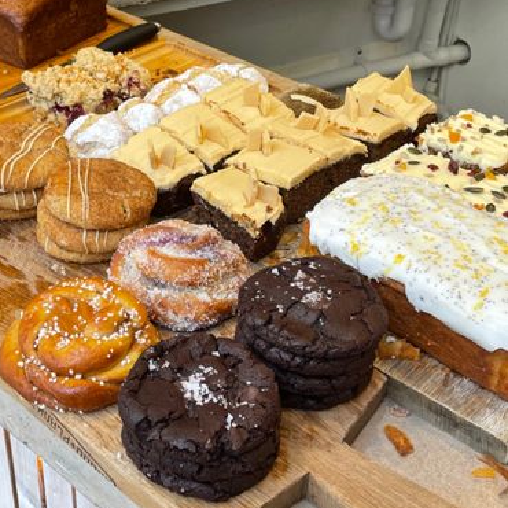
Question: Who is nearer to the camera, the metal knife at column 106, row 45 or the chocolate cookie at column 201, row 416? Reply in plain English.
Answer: Between the metal knife at column 106, row 45 and the chocolate cookie at column 201, row 416, the lens is nearest to the chocolate cookie.

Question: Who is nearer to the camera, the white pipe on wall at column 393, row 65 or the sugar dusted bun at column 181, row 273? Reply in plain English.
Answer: Between the white pipe on wall at column 393, row 65 and the sugar dusted bun at column 181, row 273, the lens is nearest to the sugar dusted bun.

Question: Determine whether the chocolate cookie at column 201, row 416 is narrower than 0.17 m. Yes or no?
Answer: yes

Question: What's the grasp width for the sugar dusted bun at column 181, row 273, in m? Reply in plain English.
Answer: The real-world width of the sugar dusted bun at column 181, row 273 is close to 0.09 m.

